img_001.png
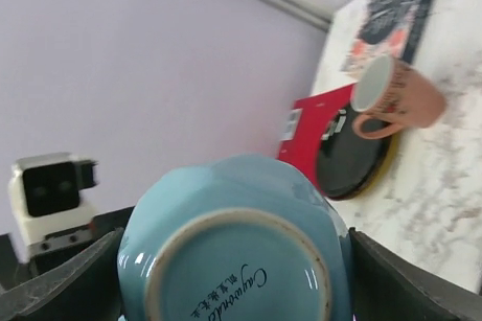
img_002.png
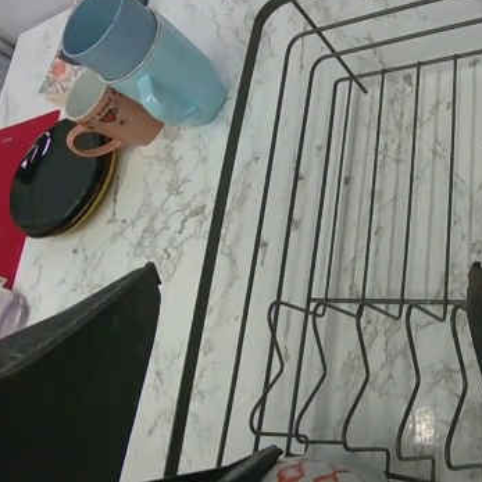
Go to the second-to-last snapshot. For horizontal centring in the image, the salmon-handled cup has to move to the left.
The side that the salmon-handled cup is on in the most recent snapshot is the left.
